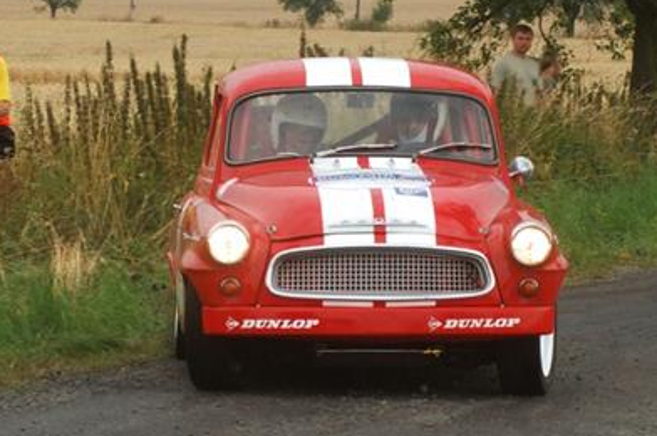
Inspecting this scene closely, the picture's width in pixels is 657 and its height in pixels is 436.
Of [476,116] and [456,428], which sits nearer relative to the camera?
[456,428]

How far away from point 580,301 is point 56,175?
12.3ft

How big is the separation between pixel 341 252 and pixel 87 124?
5530 mm

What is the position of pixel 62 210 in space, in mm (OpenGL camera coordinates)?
(-1798, 51, -12881)

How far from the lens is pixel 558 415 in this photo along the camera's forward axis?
8363 mm

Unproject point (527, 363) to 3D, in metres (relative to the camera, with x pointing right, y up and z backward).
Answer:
(0.91, -0.67, -8.69)

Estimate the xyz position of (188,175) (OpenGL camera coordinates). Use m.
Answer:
(-1.04, 0.32, -14.12)

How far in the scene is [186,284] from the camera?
874 centimetres

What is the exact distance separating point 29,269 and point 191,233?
277cm

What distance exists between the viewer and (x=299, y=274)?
861cm

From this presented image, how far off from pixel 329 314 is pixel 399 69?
2.15 meters

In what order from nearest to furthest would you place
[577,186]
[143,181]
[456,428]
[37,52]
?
[456,428] < [143,181] < [577,186] < [37,52]

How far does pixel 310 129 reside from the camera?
983 cm

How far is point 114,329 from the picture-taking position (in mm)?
10215

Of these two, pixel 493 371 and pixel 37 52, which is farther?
pixel 37 52

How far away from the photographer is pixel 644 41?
2056 cm

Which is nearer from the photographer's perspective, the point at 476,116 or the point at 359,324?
the point at 359,324

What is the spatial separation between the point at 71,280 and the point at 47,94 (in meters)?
27.6

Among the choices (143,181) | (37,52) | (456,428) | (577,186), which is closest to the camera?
(456,428)

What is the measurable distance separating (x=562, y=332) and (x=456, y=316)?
2.30m

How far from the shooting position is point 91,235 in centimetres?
1270

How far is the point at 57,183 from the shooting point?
13.0 m

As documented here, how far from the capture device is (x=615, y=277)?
43.9 ft
